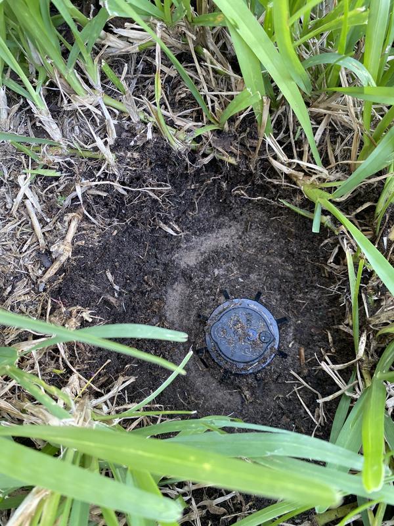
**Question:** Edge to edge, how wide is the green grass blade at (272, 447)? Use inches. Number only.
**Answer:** 0.5

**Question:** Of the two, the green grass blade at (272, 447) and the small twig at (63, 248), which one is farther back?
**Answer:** small twig

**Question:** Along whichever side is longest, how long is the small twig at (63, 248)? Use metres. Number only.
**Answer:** 0.059

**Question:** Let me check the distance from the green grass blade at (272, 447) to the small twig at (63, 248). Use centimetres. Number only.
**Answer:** 21.8

